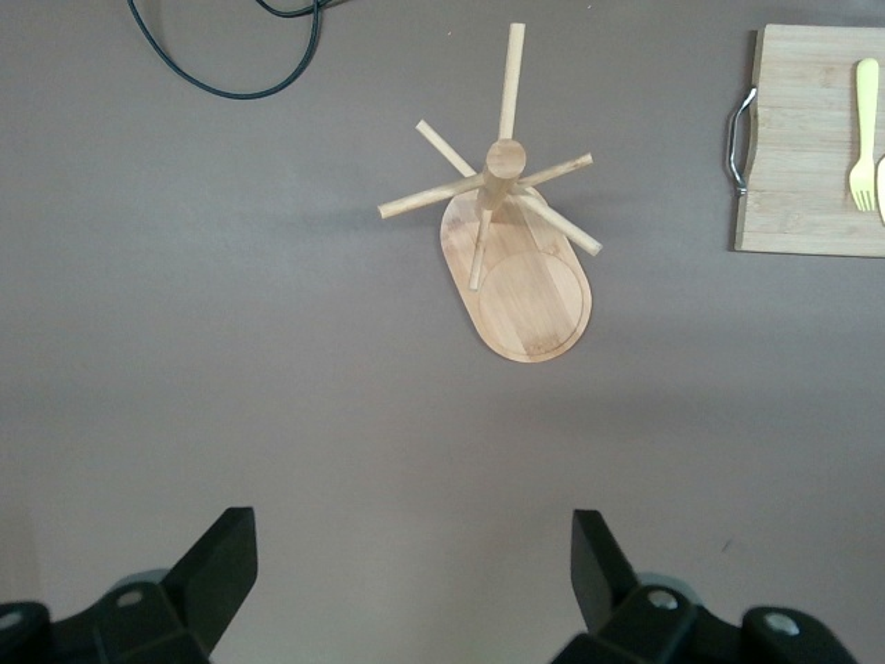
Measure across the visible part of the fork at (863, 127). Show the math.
Real size ≈ 15.7 cm
Endpoints: (862, 210), (865, 58)
Size in pixels = √((865 − 862)² + (210 − 58)²) = 152 px
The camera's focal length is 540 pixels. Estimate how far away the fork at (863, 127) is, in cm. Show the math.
Distance = focal length × real size ÷ size in pixels = 540 × 15.7 ÷ 152 = 55.8 cm
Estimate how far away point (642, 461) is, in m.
0.64
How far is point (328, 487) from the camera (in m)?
0.65
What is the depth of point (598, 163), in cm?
60.2
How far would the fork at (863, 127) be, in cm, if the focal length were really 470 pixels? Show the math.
Distance = focal length × real size ÷ size in pixels = 470 × 15.7 ÷ 152 = 48.5 cm
